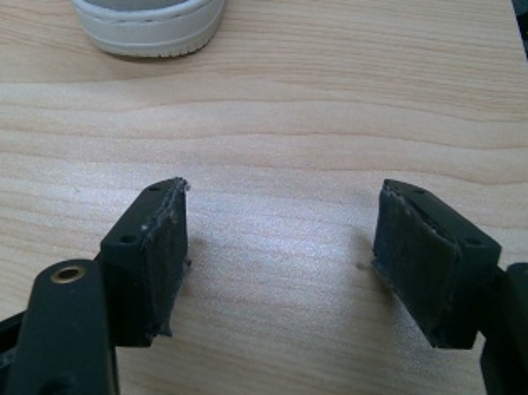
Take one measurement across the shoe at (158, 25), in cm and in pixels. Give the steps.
True size ≈ 5.0 cm
Opposite edges: (82, 25), (217, 25)
Size in pixels = 217 - 82 = 135 px
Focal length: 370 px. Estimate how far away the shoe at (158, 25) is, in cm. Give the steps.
Distance = focal length * true size / size in pixels = 370 * 5.0 / 135 = 13.7 cm
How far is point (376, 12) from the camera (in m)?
0.164
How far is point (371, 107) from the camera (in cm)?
13.6
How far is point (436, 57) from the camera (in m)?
0.150
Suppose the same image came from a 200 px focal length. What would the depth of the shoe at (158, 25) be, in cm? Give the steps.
Distance = focal length * true size / size in pixels = 200 * 5.0 / 135 = 7.4 cm
